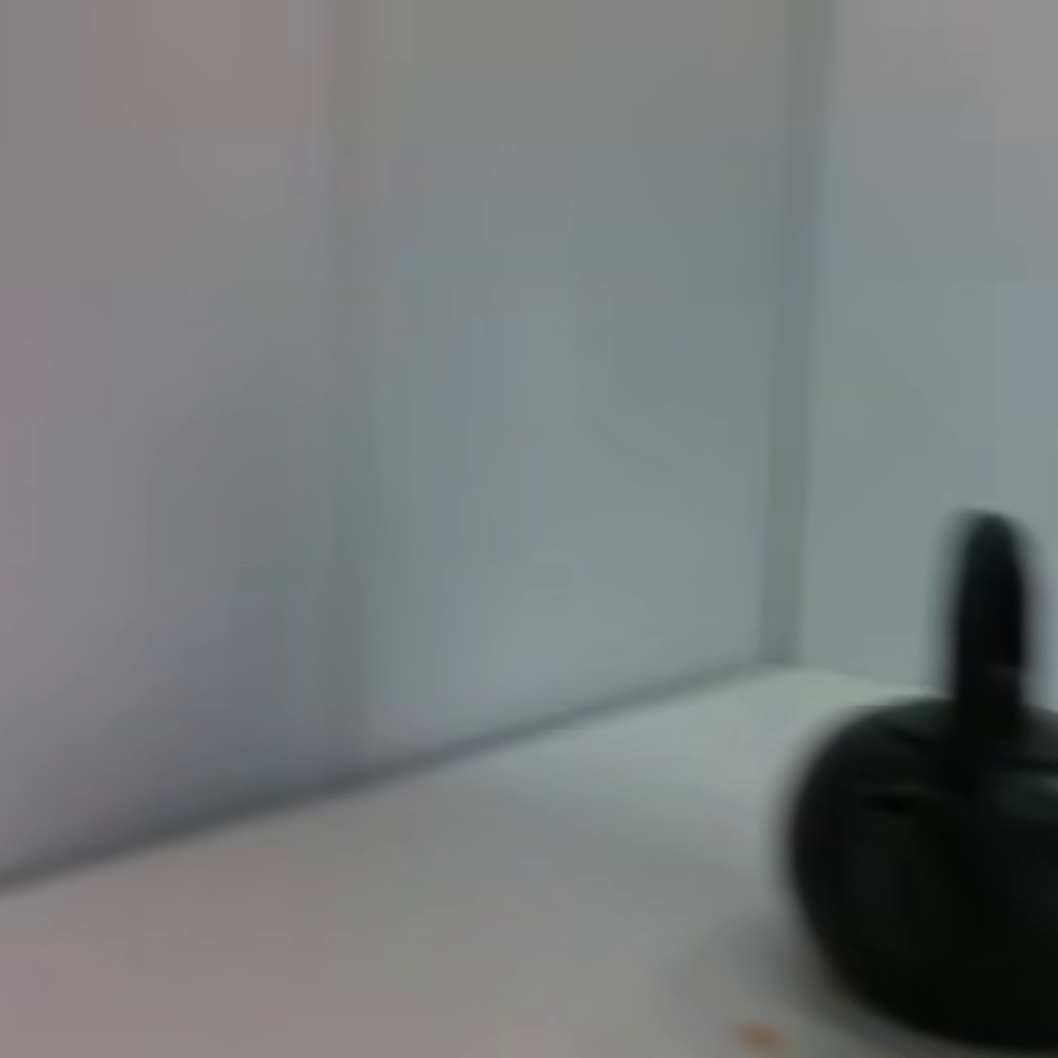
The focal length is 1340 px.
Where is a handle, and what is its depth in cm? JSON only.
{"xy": [988, 602], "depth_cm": 39.7}
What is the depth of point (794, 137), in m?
0.871
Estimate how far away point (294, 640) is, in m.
0.585
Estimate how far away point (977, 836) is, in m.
0.385
